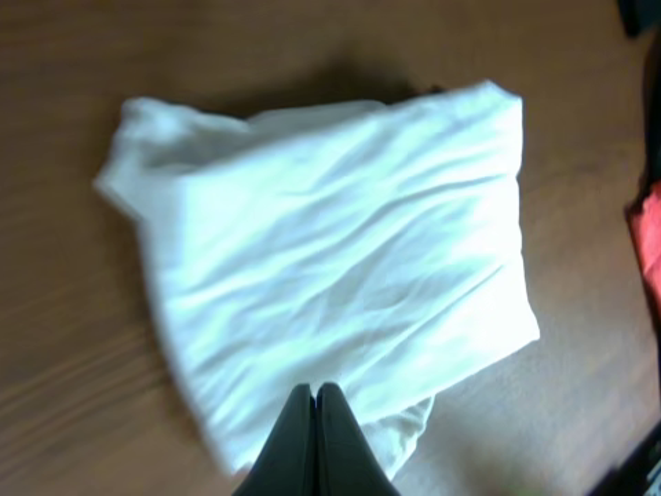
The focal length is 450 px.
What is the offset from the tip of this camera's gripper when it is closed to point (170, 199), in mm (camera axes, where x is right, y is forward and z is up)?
(-68, 101, 55)

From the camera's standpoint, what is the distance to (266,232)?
0.224m

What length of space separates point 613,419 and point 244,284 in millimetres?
438

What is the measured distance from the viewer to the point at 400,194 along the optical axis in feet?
0.795

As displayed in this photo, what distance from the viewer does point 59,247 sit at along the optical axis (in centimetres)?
20.0

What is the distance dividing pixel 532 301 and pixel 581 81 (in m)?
0.203

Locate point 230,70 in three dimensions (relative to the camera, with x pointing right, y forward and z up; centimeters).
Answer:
(-5.4, 23.8, 9.5)

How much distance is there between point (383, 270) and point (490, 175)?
0.281ft

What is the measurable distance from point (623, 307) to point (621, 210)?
3.93 inches

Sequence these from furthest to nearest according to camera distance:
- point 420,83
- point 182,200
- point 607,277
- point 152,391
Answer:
point 607,277 → point 420,83 → point 152,391 → point 182,200

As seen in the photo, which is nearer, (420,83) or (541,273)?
(420,83)

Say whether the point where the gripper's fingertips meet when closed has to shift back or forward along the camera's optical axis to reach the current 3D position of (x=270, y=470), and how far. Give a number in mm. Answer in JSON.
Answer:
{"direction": "back", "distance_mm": 34}

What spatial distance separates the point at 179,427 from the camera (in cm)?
23.2

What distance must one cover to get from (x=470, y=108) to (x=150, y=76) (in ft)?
0.552

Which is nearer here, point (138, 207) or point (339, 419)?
point (339, 419)

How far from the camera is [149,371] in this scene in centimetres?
22.3

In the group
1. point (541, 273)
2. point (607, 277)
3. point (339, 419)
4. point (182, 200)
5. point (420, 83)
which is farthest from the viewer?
point (607, 277)

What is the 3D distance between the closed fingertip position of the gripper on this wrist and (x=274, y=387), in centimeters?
14.4

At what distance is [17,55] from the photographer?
188mm

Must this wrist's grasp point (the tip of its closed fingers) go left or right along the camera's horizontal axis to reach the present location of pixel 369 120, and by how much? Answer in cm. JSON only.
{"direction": "right", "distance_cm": 2.3}

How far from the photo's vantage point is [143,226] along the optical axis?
21.7 centimetres

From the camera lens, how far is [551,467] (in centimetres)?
40.8

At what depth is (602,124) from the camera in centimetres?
42.4

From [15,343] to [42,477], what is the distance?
6.4 centimetres

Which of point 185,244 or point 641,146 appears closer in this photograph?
point 185,244

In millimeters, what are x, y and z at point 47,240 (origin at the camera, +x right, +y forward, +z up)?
(-128, 197, 3)

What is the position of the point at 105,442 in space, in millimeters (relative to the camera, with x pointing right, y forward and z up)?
(-110, 213, -95)
